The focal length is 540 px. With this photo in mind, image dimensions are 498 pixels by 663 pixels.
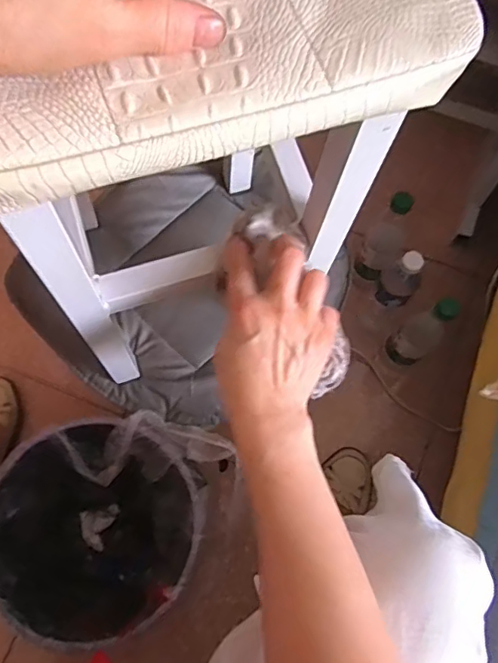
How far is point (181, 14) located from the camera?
247 mm

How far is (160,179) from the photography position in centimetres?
72.5

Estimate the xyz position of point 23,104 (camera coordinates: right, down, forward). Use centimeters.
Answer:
(-10.0, -10.0, 24.2)

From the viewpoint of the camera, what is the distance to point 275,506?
34.3cm

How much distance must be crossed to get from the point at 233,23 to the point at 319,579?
0.310m

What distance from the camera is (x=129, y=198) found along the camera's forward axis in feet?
2.371

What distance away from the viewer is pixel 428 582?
35.6 cm

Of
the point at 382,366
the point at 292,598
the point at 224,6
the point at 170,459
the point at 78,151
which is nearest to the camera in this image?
the point at 78,151

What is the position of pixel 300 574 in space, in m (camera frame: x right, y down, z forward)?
(0.032, 0.150, 0.324)

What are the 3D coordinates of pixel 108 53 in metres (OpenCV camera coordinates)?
(-0.061, -0.121, 0.240)

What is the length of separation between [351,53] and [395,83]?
1.01 inches

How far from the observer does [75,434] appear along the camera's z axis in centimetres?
66.2

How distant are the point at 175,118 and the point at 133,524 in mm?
708

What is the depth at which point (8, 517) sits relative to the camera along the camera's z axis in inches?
24.34

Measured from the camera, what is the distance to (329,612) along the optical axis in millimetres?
310

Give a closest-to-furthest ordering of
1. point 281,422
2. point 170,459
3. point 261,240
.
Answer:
point 281,422, point 261,240, point 170,459

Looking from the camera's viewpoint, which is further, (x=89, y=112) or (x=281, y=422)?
(x=281, y=422)

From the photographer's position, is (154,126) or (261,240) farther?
(261,240)

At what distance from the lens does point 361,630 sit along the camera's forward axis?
30.7cm

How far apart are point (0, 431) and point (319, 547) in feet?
2.276

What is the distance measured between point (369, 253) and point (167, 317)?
1.463ft

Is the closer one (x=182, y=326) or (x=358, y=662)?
(x=358, y=662)

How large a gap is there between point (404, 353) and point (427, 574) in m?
0.559
